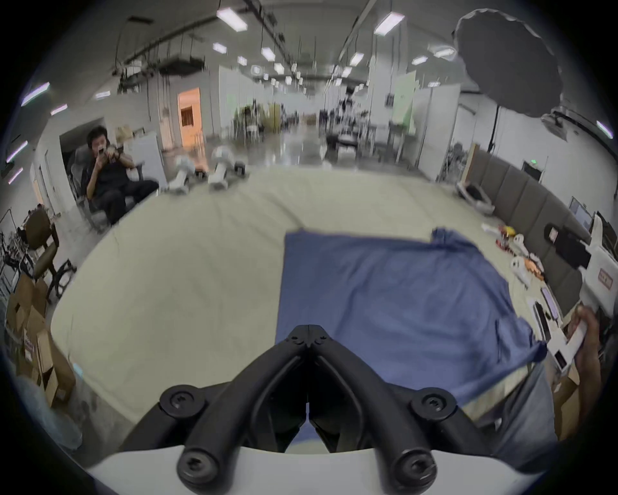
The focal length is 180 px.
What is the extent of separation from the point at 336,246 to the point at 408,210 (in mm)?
389

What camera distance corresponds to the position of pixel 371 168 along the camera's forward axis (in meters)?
2.813

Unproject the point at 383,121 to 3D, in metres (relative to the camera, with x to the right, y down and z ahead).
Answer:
(2.237, -3.834, 4.343)

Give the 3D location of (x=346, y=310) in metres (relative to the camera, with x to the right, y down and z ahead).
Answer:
(0.067, 0.109, 0.307)

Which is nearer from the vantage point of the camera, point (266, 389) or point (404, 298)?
point (266, 389)

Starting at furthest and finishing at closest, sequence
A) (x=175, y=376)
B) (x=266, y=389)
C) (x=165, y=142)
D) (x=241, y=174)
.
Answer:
(x=165, y=142) > (x=241, y=174) > (x=175, y=376) > (x=266, y=389)

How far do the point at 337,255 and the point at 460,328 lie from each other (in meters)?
0.323

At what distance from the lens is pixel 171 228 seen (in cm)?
47.6

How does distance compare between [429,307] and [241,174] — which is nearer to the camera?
[429,307]

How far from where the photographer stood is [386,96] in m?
3.906

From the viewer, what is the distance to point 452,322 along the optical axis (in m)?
0.279

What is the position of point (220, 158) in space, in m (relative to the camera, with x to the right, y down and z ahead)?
(-0.389, -0.394, 0.681)

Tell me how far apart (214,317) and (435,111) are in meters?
3.786

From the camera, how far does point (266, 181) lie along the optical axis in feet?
2.518

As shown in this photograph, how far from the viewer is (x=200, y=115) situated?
15.294 feet

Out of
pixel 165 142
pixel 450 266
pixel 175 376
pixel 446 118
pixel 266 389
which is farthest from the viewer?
pixel 165 142

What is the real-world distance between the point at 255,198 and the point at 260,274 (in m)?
0.362

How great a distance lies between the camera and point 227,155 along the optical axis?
2.233 feet

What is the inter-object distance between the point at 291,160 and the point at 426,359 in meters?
3.417

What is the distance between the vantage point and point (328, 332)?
0.273m

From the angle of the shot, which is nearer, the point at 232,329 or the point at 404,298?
the point at 232,329

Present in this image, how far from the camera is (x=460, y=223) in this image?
1.940 ft

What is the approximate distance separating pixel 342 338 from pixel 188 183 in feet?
3.188
